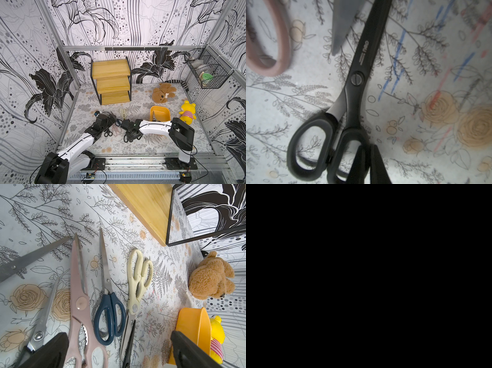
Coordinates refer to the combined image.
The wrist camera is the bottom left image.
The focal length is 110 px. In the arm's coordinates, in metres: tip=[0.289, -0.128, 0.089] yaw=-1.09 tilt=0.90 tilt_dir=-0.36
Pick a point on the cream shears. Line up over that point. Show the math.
Cream shears: pixel (136, 283)
Where the gripper would land: (80, 317)
Gap right in the image ≈ 0.115 m
Gap up in the image ≈ 0.041 m
Image right, in the arm's axes = (cos(yaw), sin(yaw)) = (cos(-1.09), sin(-1.09)) = (0.462, -0.887)
Image up, in the arm's axes = (-sin(yaw), cos(yaw)) = (0.887, 0.462)
Move = gap right * image right + gap up * image up = 0.115 * (0.462, -0.887) + 0.041 * (0.887, 0.462) = (0.089, -0.083) m
Target = tip + move = (0.289, -0.128) + (0.089, -0.083) = (0.378, -0.211) m
Length of the move = sqrt(0.089^2 + (-0.083)^2) = 0.122 m
Lined up already (within 0.02 m)? 0.122 >= 0.02, so no
